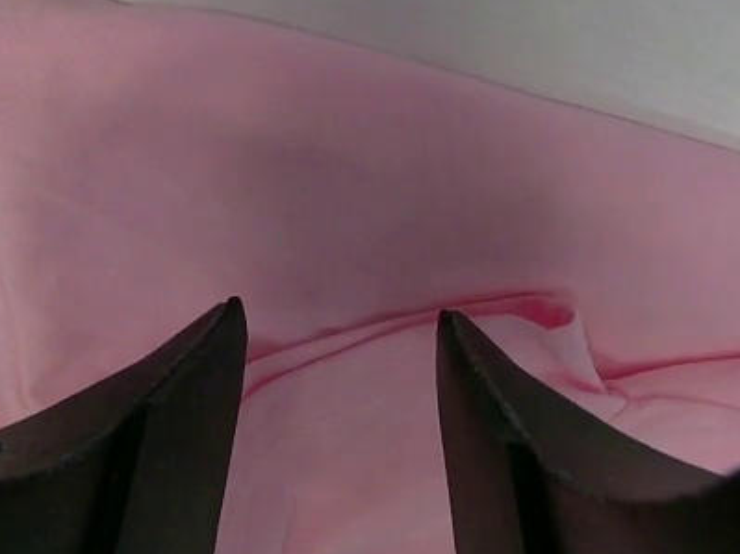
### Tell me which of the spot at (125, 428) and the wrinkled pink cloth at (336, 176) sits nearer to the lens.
That's the spot at (125, 428).

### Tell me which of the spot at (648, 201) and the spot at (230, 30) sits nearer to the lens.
That's the spot at (230, 30).

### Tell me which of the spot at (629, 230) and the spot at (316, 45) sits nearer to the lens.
That's the spot at (316, 45).

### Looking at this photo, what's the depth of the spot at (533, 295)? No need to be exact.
Its depth is about 209 mm.

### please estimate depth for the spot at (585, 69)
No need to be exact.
Looks like 184 mm.

